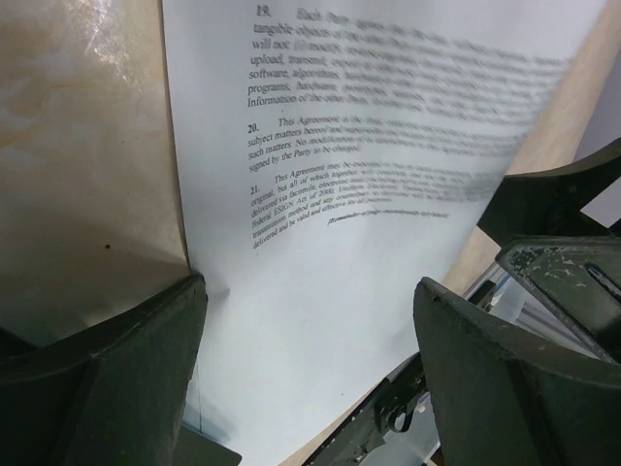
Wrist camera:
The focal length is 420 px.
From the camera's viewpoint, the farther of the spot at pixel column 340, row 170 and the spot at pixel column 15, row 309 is the spot at pixel column 340, row 170.
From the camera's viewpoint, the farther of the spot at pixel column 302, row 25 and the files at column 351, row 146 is the files at column 351, row 146.
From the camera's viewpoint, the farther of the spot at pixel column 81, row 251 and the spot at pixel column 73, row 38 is the spot at pixel column 81, row 251.
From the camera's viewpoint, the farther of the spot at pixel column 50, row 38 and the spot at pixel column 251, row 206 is the spot at pixel column 251, row 206.
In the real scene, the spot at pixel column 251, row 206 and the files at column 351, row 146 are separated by 0.05 m, point to point.
